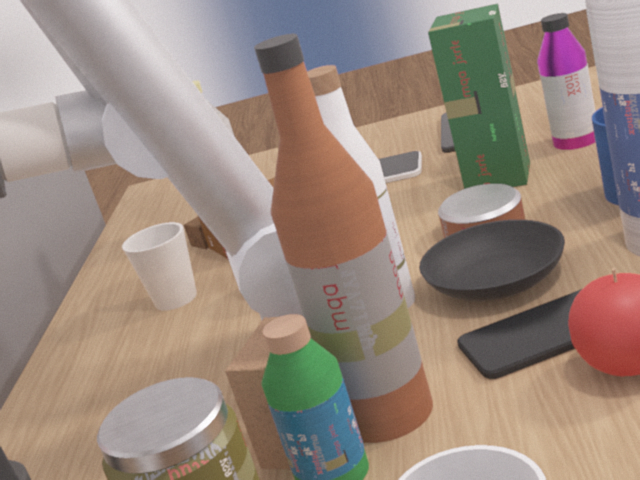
Find the real distance, not the image one, between the can at (480,207) and the surface at (635,28).
1) 261mm
2) 2609mm
3) 1211mm
4) 562mm
1) 261mm
how far away is the jar at (175,435) from the camera in this shot
1) 260mm
2) 2706mm
3) 568mm
4) 1240mm
3) 568mm
Distance from camera: which is greater, the can at (480,207) or the surface at (177,471)?
1) the can at (480,207)
2) the surface at (177,471)
1) the can at (480,207)
please estimate depth for the surface at (270,300)
1) 6708mm
2) 3277mm
3) 1600mm
4) 782mm
4) 782mm
I want to know how far the bottle at (341,256) is from the camera.
1) 324mm
2) 2914mm
3) 674mm
4) 1402mm
3) 674mm
Identify the one closer to the camera: the surface at (113,181) or the bowl at (493,259).
1) the surface at (113,181)
2) the bowl at (493,259)
2) the bowl at (493,259)
